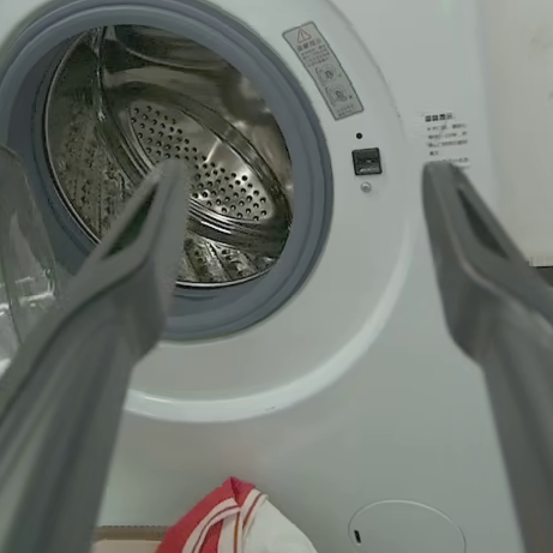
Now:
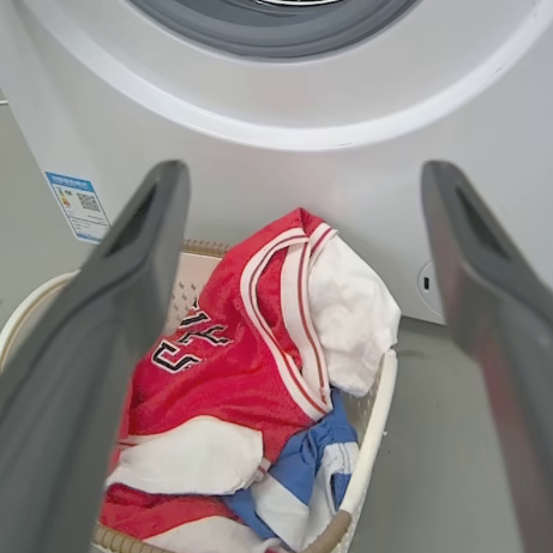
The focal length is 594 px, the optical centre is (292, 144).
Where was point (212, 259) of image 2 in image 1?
[153, 543]
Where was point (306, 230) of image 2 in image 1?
[238, 500]
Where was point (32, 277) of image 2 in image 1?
out of view
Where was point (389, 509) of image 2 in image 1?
out of view
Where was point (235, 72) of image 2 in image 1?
[163, 355]
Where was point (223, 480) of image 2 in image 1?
out of view
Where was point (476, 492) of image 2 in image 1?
out of view
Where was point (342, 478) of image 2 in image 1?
out of view
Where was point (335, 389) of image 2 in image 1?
out of view
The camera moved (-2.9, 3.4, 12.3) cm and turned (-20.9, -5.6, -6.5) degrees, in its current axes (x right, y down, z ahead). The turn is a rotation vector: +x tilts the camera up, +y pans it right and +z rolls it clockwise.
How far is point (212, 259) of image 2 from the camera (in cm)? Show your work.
Same point in image 1: (153, 543)
Lens distortion: too large to triangulate
Depth ≈ 55.3 cm
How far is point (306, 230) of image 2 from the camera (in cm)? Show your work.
Same point in image 1: (238, 500)
Lens distortion: small
Without the rotation = (238, 500) rotated by (20.9, 5.6, 6.5) degrees = (277, 244)
Parallax in x = 277 − 306 = -29 px
Pixels from centre = 277 − 292 = -15 px
Depth = (focal length × move right − pixels from centre × move ahead) / parallax = (594 × (-2.9) − (-15) × 12.3) / (-29) = (-1722.6 − (-184.5)) / (-29) = -1538.1 / (-29) = 53.0 cm
